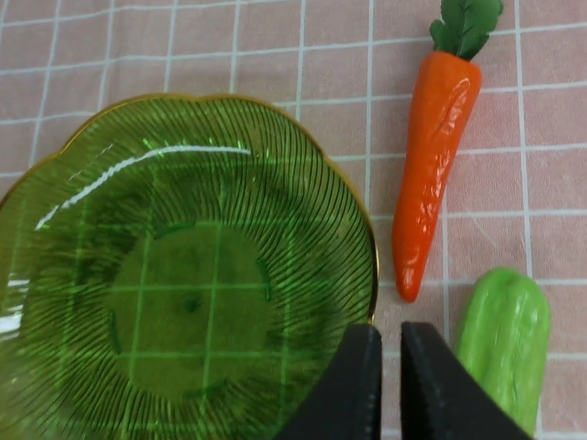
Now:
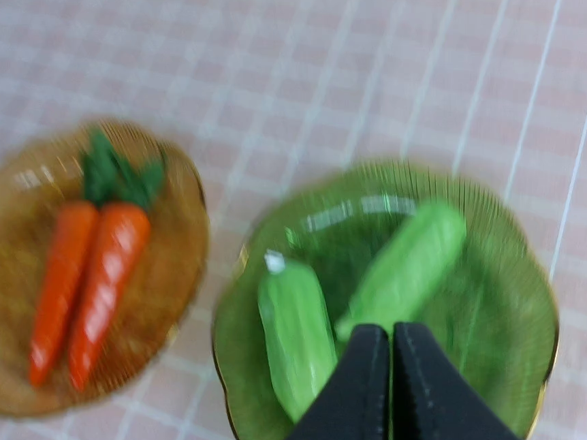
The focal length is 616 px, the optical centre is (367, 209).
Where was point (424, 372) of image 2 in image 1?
on the gripper
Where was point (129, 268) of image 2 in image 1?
out of view
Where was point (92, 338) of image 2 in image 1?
out of view
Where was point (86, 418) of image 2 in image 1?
out of view
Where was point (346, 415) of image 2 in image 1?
on the gripper
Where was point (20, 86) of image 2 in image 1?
out of view
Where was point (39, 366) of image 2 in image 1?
out of view
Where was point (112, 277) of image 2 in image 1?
out of view
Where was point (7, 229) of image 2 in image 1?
out of view
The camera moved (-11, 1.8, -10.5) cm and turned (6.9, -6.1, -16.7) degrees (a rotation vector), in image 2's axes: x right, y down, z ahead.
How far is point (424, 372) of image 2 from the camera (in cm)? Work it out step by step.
Match in image 1: it moves with the camera, so can't triangulate
Depth: about 9.4 cm
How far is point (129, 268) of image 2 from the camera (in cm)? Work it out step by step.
Match in image 1: out of view, so can't triangulate
Depth: about 49.5 cm
